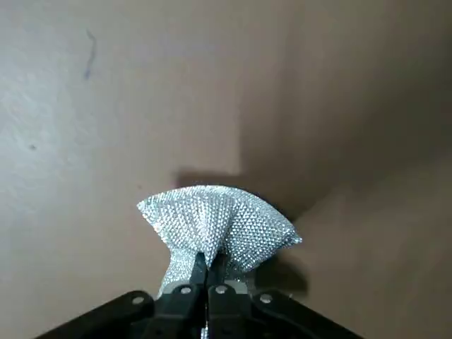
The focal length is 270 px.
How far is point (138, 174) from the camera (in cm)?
15.1
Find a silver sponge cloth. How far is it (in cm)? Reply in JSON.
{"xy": [210, 220], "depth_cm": 13.8}
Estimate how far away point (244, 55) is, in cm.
12.1
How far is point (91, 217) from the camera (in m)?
0.166
